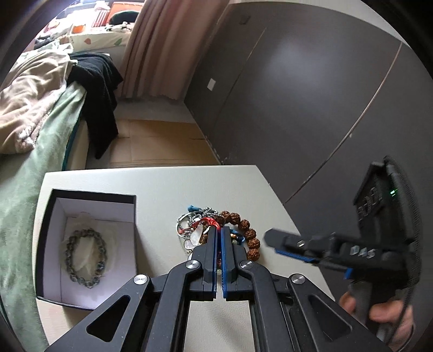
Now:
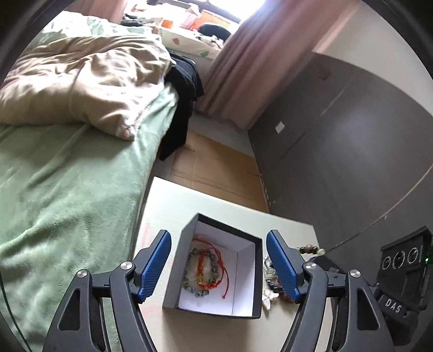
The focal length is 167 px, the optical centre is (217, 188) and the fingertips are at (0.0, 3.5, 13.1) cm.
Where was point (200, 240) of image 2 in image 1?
[82, 219]
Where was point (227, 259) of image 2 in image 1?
[121, 234]
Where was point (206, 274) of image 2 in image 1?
[92, 258]
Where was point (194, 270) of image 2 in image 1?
[79, 257]
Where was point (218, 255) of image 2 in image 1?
[108, 231]
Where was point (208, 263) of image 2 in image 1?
[92, 244]
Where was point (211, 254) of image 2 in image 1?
[94, 232]
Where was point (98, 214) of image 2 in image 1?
[7, 227]
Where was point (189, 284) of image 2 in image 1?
[75, 276]
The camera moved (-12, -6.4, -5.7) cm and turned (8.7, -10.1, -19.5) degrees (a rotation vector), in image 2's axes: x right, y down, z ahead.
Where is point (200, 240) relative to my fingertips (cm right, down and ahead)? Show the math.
In image 1: (82, 219)
Lens distortion: too large to triangulate
Depth ≈ 23.1 cm
Right of the camera ≈ -2.4 cm
Down from the camera ≈ 7.5 cm
From the fingertips = (right, down, depth) - fingertips = (-2.4, 7.5, 23.1) - (0.0, 3.5, 13.1) = (-2.4, 4.0, 10.0) cm
Between the fingers? no
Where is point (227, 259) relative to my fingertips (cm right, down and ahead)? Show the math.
In image 1: (121, 234)
Lens distortion: too large to triangulate
Depth ≈ 23.8 cm
Right of the camera ≈ 1.4 cm
Down from the camera ≈ 10.9 cm
From the fingertips = (right, down, depth) - fingertips = (1.4, 10.9, 23.8) - (0.0, 3.5, 13.1) = (1.4, 7.4, 10.7) cm
Between the fingers? no
